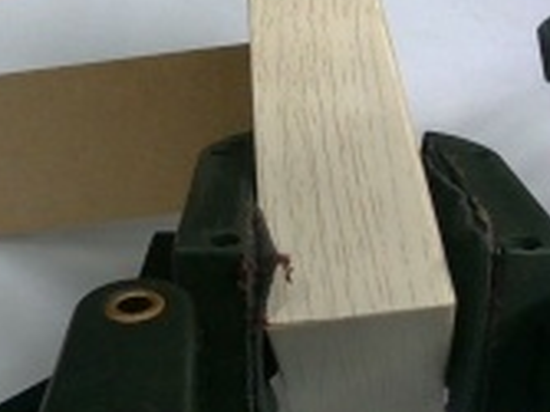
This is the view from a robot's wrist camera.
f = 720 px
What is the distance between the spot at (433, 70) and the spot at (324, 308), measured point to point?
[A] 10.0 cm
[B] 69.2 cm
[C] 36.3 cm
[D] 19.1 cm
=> C
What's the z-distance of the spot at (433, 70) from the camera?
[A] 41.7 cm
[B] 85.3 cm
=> A
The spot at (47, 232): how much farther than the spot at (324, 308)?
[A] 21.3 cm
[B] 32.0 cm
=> A
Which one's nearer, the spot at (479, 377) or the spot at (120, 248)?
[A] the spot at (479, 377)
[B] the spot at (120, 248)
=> A
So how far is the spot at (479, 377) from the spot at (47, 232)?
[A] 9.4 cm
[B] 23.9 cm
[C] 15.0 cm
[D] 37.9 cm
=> B
